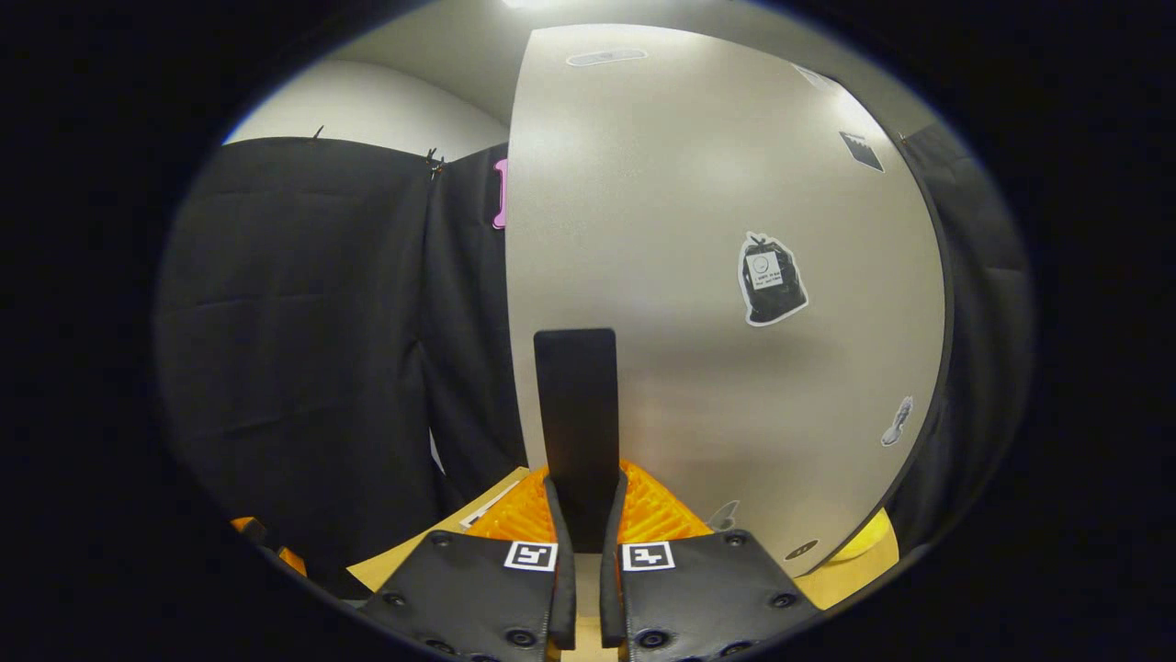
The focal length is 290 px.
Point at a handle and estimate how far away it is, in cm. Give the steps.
Location: (576, 405)
Endpoints: (545, 443), (619, 438)
Span in the image = √((619 − 545)² + (443 − 438)²) = 74 px
Real span ≈ 3.2 cm
Distance = focal length × real span ÷ span in the image = 290 × 3.2 ÷ 74 = 12.5 cm
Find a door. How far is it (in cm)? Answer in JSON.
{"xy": [717, 322], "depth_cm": 14.6}
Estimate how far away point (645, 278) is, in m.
0.149
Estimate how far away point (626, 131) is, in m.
0.141
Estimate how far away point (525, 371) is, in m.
0.157
